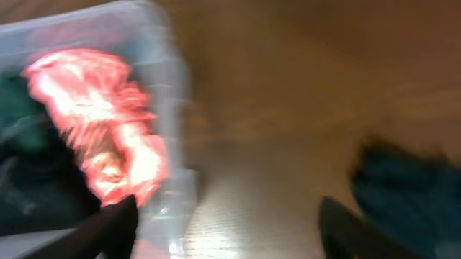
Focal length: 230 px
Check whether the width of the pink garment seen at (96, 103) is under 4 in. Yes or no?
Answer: No.
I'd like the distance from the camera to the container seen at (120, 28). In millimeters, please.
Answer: The camera is 366 mm from the container seen at (120, 28).
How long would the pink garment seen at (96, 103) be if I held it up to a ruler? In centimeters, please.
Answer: 23.2 cm or so.
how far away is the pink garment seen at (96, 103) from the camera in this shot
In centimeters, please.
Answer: It's roughly 31.3 cm from the lens.
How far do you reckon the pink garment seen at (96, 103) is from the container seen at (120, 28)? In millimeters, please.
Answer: 136 mm
